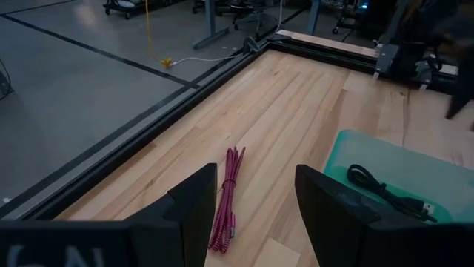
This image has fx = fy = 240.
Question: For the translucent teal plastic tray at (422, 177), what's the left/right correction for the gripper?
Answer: Right 25.2 centimetres.

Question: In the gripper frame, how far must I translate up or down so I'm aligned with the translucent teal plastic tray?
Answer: Down 11.6 centimetres.

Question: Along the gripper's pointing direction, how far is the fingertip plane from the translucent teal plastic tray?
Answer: ~20.4 centimetres.

